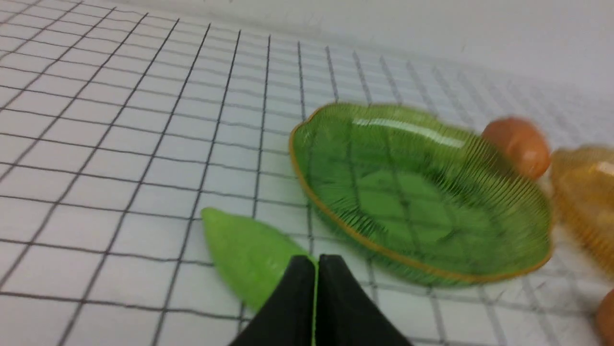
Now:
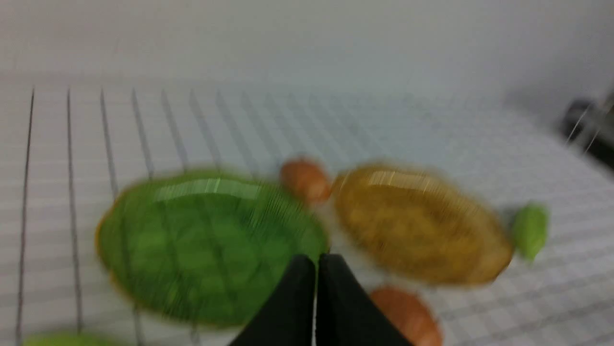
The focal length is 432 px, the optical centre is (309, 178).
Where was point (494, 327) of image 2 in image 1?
out of view
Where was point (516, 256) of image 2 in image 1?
out of view
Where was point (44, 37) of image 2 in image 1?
out of view
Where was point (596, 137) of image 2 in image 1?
out of view
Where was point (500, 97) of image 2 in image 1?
out of view
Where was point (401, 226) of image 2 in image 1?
out of view
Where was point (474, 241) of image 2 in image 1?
out of view
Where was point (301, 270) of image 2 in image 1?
on the gripper
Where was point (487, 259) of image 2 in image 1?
out of view
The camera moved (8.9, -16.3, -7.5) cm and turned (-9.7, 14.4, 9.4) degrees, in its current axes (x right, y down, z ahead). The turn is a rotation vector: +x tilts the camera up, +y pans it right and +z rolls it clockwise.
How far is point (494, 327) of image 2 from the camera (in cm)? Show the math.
In image 1: out of view, so can't triangulate
Depth by eye ~ 52.1 cm
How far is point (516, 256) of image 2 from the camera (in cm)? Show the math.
In image 1: out of view, so can't triangulate
Depth by eye ~ 64.0 cm
